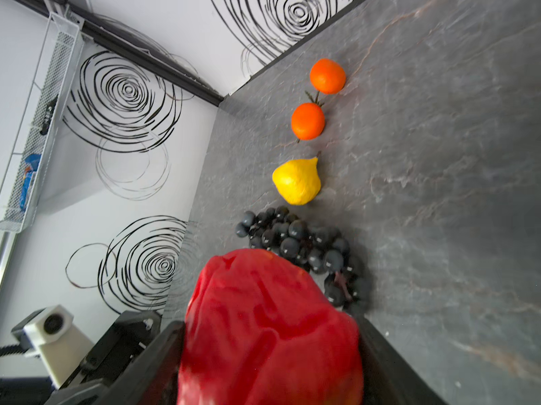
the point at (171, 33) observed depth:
57 cm
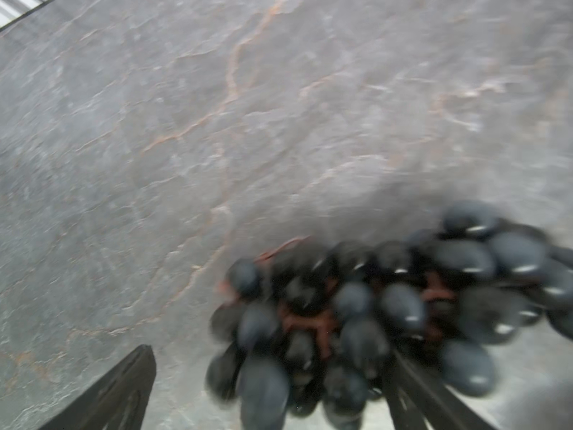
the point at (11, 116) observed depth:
20 cm
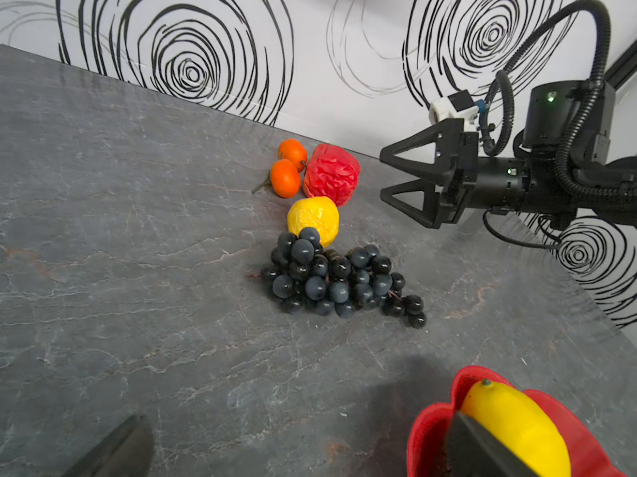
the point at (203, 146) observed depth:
40 cm
